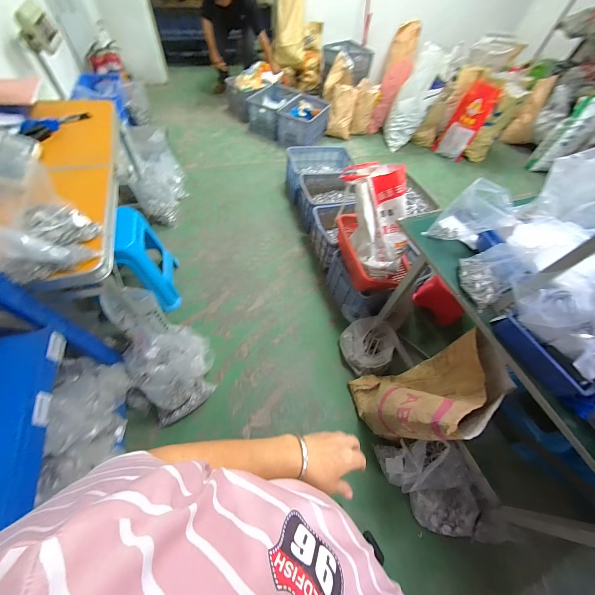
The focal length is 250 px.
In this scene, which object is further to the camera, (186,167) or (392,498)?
(186,167)

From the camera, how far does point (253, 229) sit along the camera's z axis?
74.07 inches

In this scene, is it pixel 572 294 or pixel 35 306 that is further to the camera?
pixel 35 306

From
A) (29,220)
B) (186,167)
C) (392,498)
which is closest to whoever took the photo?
(29,220)

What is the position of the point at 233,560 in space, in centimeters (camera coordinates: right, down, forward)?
(-3.6, 14.6, 14.0)

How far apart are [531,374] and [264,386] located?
1.049m

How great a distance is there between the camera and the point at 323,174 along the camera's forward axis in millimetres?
2169

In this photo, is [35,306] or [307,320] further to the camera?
[307,320]

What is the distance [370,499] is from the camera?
3.648 feet

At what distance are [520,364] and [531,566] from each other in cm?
90.2

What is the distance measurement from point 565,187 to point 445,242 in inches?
18.39

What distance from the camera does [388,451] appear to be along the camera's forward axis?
1139 millimetres

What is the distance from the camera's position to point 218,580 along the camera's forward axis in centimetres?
12.7

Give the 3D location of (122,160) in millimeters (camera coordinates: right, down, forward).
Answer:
(-1127, -878, 1617)

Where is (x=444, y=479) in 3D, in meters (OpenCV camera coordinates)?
(0.609, 0.752, 1.041)

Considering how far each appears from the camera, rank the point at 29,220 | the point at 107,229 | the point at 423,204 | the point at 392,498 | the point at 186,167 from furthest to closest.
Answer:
the point at 186,167 → the point at 423,204 → the point at 392,498 → the point at 107,229 → the point at 29,220

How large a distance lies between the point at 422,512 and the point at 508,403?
64.9 centimetres

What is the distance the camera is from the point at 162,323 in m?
1.249

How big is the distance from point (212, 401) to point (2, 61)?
87.54 inches

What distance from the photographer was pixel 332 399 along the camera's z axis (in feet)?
4.158

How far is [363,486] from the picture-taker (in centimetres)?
113.5

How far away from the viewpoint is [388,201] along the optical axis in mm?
1161

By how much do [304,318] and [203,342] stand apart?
0.561 meters
